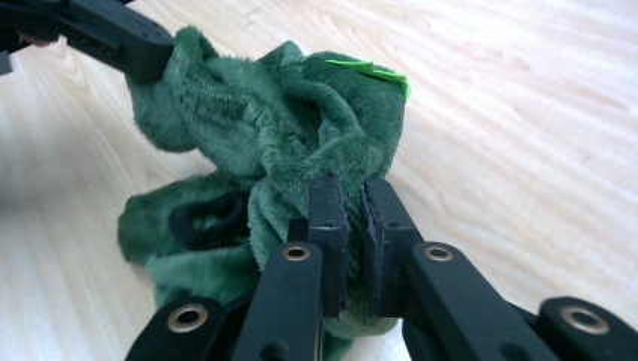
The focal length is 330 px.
point 500,130 distance from viewpoint:
23.2 cm
point 249,259 distance from viewpoint:
14.5 cm
point 21,254 distance from viewpoint:
21.1 cm
point 419,59 distance from viewpoint:
28.8 cm
point 343,116 distance from viewpoint:
10.1 cm
